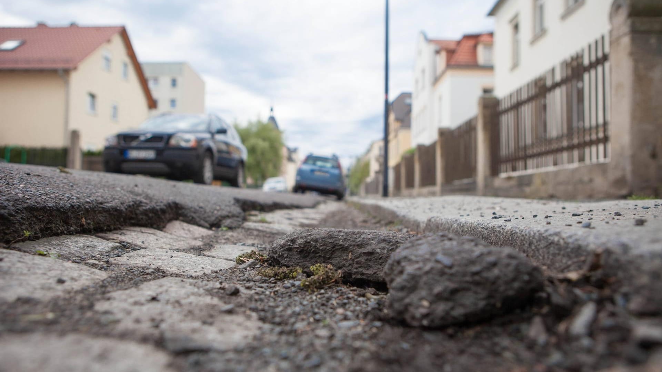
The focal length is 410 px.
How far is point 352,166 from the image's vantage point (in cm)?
7406

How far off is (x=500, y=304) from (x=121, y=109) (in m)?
26.9

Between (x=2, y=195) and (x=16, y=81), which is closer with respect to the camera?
(x=2, y=195)

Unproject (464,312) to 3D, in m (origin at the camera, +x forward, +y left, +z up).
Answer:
(1.22, -0.40, -0.38)

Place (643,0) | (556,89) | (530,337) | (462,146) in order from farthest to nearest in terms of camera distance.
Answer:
(462,146), (556,89), (643,0), (530,337)

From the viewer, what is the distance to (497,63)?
583 inches

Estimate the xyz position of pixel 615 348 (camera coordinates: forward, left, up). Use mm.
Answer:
(916, -636, -363)

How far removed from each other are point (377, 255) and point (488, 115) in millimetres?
7011

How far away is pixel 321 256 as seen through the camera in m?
2.06

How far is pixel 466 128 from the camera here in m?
9.31

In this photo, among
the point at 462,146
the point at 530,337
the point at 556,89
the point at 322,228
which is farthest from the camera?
the point at 462,146

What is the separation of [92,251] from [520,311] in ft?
6.28

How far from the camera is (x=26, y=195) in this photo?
6.61 ft

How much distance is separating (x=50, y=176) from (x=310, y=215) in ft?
13.6

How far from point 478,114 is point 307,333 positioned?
783cm

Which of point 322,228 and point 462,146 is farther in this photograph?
point 462,146

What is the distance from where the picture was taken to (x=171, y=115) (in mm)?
9211

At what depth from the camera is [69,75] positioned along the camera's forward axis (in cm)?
1944

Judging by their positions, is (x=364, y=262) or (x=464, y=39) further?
(x=464, y=39)

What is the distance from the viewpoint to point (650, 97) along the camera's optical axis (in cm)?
479

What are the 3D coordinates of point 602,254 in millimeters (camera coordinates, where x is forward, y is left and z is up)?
(1155, -765, -194)

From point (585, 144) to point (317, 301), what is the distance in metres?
5.31

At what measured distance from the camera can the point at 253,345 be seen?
1141mm
